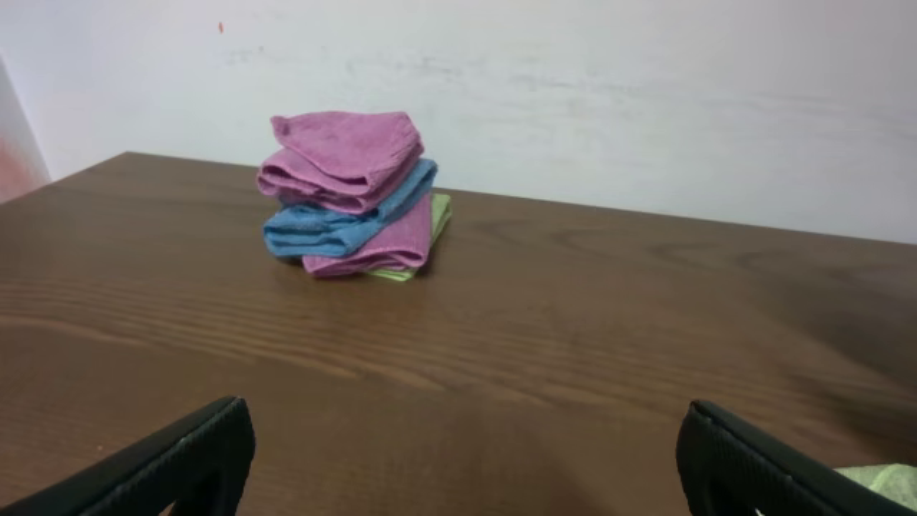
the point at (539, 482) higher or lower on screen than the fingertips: Lower.
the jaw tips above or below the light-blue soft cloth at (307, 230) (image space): Below.
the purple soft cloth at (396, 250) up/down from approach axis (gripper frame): Down by 0.101 m.
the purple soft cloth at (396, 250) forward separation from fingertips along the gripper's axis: 0.299 m.
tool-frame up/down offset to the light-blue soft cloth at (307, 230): Down by 0.084 m.
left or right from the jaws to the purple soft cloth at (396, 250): Left.
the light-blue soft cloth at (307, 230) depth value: 0.406 m.
